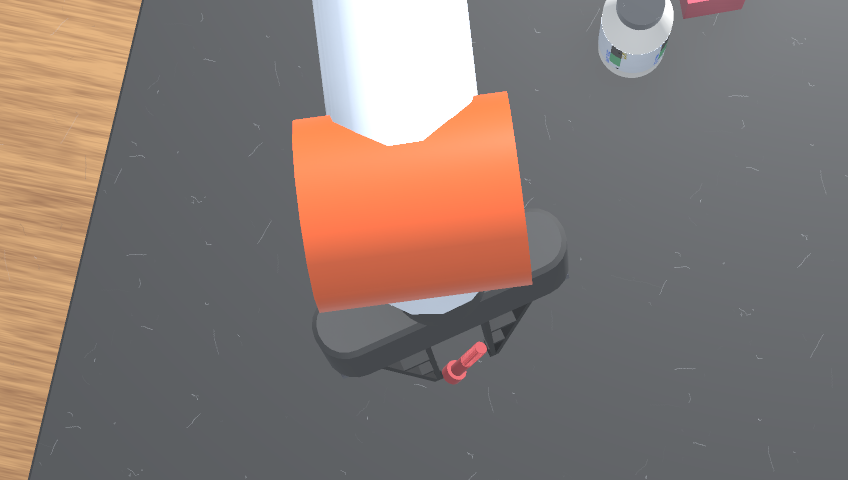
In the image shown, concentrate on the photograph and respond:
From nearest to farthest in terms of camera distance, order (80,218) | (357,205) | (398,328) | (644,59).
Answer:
1. (357,205)
2. (398,328)
3. (644,59)
4. (80,218)

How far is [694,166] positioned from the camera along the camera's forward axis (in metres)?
1.343

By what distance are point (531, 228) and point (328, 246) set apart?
0.620 feet

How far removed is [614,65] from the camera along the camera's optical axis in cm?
133.3

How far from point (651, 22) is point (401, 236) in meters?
0.471

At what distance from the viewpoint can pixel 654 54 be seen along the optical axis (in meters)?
1.301

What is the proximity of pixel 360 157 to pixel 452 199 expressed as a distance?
42 mm

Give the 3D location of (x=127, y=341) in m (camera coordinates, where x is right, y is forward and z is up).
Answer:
(-0.199, 1.344, -0.068)

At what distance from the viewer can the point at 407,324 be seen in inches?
38.36

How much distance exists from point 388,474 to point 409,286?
1.670 feet

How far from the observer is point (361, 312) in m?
0.978

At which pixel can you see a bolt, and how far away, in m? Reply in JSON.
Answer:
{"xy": [460, 365], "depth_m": 1.144}

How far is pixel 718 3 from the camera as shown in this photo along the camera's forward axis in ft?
4.365

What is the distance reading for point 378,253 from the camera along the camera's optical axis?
81.8 centimetres

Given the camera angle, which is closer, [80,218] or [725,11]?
[725,11]

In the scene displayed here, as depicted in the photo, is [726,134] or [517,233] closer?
[517,233]

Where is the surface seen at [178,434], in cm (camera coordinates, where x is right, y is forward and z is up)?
(-16.3, 133.3, -12.9)

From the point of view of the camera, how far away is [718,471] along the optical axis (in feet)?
4.308
